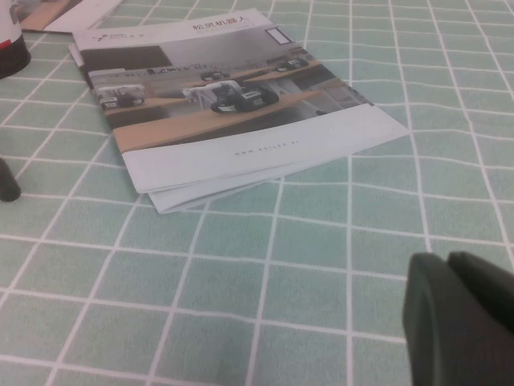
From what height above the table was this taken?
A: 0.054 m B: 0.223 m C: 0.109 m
B
